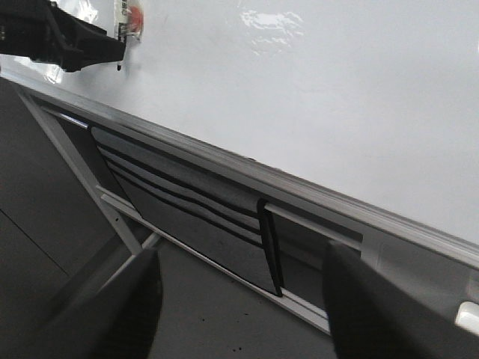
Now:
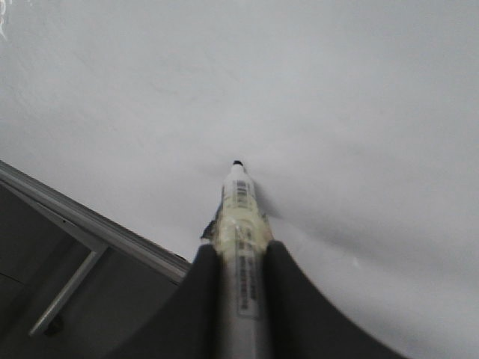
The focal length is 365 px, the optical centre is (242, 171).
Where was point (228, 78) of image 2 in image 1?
[297, 39]
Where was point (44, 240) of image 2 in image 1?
[97, 239]
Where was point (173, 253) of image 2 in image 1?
[247, 160]
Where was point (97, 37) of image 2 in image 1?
[224, 24]
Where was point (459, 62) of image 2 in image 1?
[407, 20]
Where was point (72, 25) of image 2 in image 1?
[210, 18]
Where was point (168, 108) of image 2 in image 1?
[260, 60]
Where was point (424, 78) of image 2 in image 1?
[393, 29]
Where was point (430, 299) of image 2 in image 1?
[400, 152]
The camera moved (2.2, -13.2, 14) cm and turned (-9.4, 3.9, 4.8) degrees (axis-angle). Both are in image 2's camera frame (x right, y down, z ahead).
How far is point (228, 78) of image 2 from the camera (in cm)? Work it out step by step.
Same point in image 1: (297, 39)
Lens distortion: small
With the camera's turn undone = (297, 39) rotated by (9.4, -3.9, -4.8) degrees = (260, -36)
Disparity in y = -36 − 78 = -114 px
Pixels from centre = -36 − 171 = -207 px
Depth = (focal length × move down − pixels from centre × move ahead) / disparity = (365 × (-13.2) − (-207) × 14) / (-114) = (-4818 − (-2898)) / (-114) = -1920 / (-114) = 16.8 cm
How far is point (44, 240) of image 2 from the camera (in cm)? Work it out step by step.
Same point in image 1: (97, 239)
Lens distortion: small
With the camera's turn undone = (97, 239) rotated by (9.4, -3.9, -4.8) degrees = (74, 192)
Disparity in y = 192 − 240 = -48 px
Pixels from centre = 192 − 171 = 21 px
Depth = (focal length × move down − pixels from centre × move ahead) / disparity = (365 × (-13.2) − 21 × 14) / (-48) = (-4818 − 294) / (-48) = -5112 / (-48) = 106.5 cm
